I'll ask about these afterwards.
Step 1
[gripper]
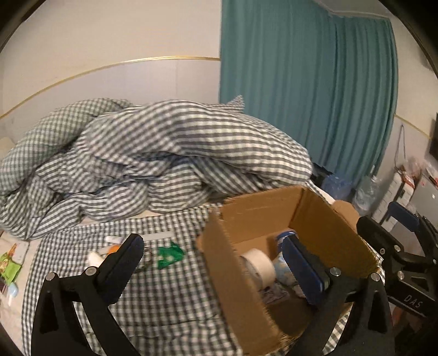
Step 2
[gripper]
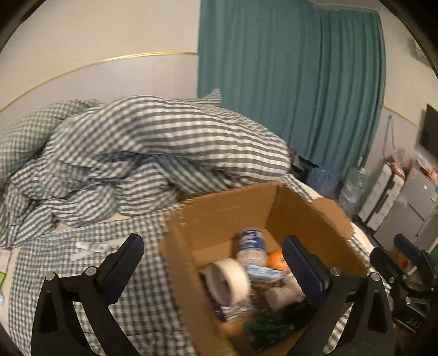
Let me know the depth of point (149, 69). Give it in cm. 91.7cm
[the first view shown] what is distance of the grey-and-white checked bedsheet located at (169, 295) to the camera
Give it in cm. 30.0cm
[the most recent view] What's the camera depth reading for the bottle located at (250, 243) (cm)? 32.1cm
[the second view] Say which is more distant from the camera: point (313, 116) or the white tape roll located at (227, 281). point (313, 116)
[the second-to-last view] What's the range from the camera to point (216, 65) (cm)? 105.6cm
